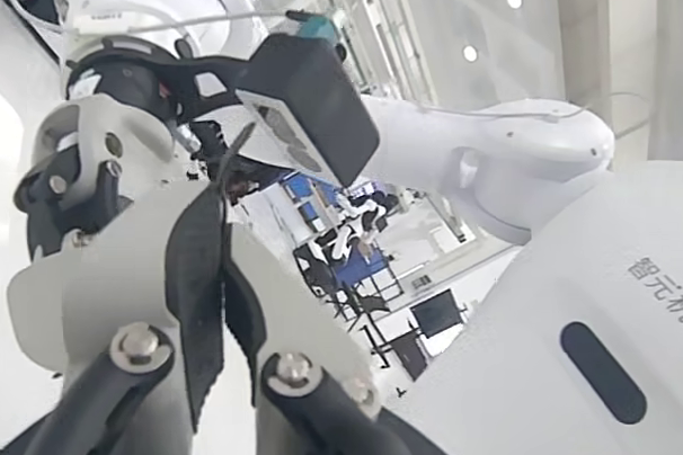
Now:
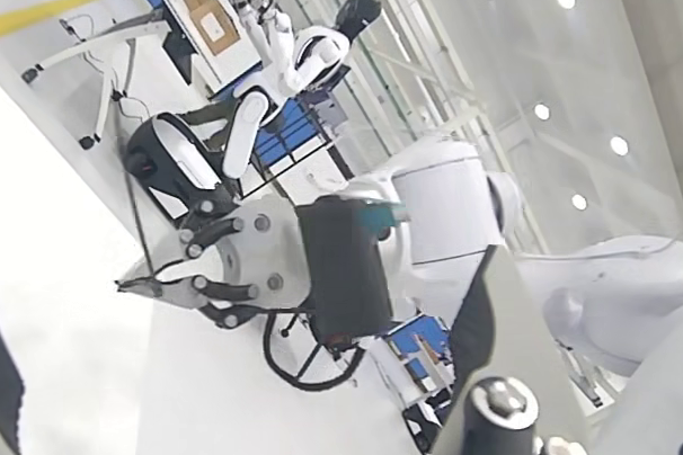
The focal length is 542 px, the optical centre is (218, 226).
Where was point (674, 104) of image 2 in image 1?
out of view
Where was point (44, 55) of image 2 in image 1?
out of view
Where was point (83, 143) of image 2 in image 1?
out of view
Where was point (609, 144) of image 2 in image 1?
out of view
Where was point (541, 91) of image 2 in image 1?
out of view
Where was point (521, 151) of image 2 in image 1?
out of view
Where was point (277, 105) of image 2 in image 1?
out of view
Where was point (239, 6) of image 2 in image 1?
out of view
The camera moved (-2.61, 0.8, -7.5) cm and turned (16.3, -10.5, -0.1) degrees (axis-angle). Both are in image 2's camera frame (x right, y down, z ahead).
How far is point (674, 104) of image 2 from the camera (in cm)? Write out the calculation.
In image 1: out of view, so can't triangulate
Depth ≈ 446.3 cm
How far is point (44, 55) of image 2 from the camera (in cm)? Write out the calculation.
In image 1: out of view, so can't triangulate
Depth ≈ 275.7 cm
